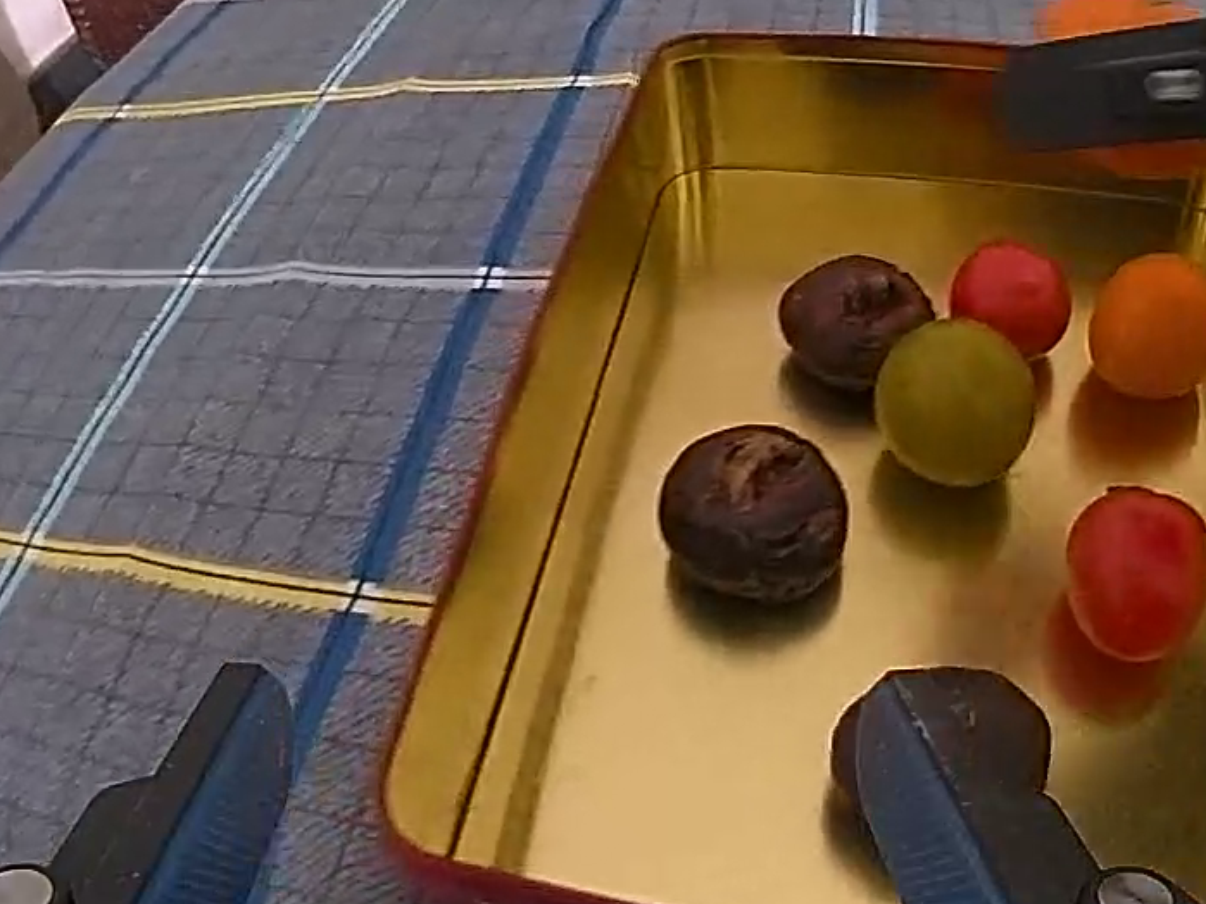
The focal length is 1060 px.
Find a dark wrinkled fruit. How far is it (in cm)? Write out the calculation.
Position in the image: (751, 501)
Edge pixels: (659, 514), (847, 514)
Size in the image = 847 - 659 = 188 px
Real size ~ 3.8 cm
Depth = focal length * real size / size in the image = 1060 * 3.8 / 188 = 21.4 cm
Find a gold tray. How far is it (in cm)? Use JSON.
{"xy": [608, 742], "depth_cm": 20.4}
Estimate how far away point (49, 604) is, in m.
0.249
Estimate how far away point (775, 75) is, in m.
0.290
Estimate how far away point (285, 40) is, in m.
0.445
